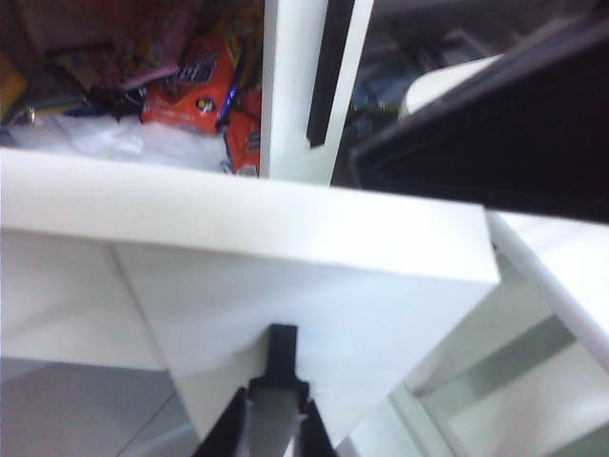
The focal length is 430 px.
viewer distance to pixel x=245, y=261: 3.0 inches
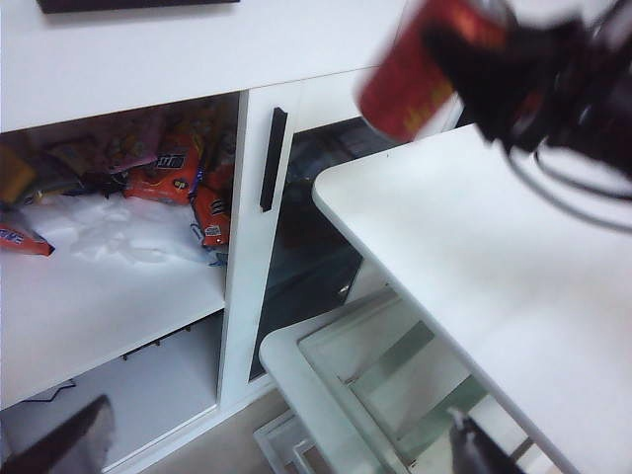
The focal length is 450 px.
viewer distance to pixel x=210, y=390: 42.2 inches
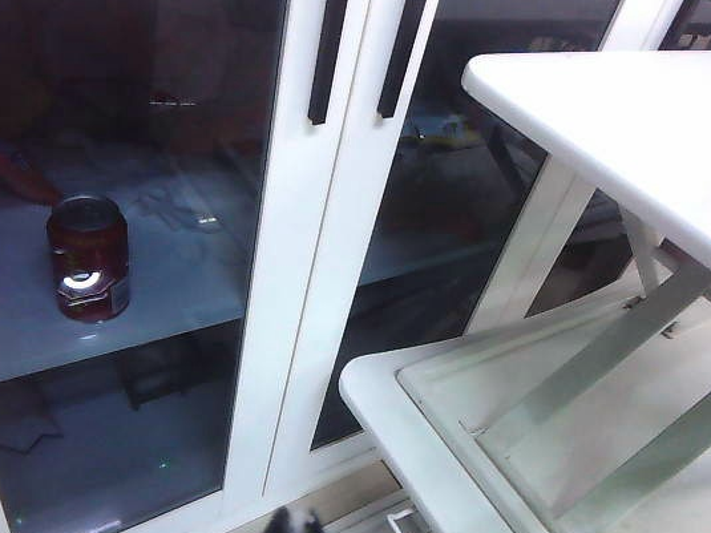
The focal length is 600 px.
viewer distance to pixel x=372, y=471: 43.4 inches
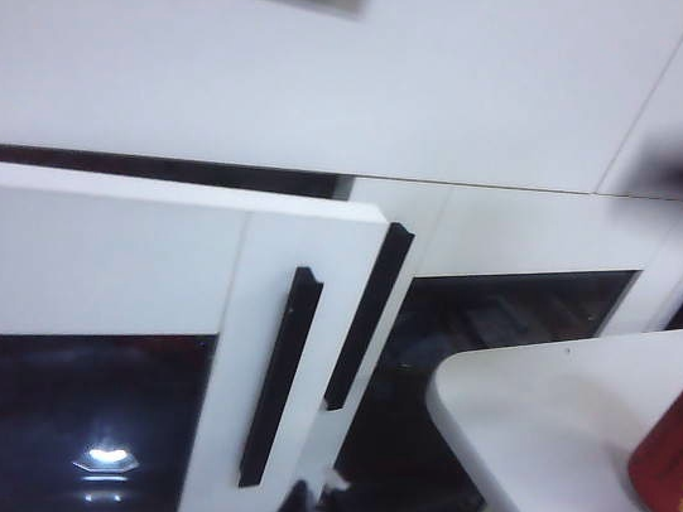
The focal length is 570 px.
viewer distance to pixel x=508, y=409: 14.3 inches
